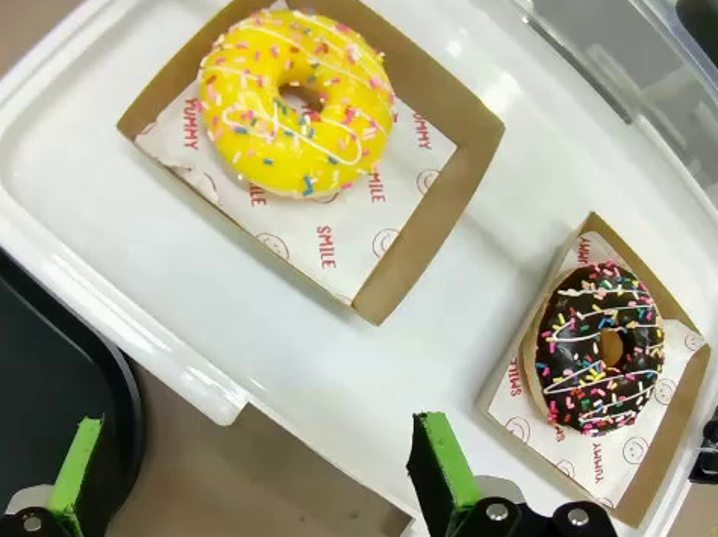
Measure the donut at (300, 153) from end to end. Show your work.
True size ≈ 9.0 cm
Edges: (200, 103), (393, 103)
Size in the image = 393 - 200 = 193 px
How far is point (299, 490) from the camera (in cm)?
24.6
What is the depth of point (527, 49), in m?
0.320
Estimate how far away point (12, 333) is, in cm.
22.8
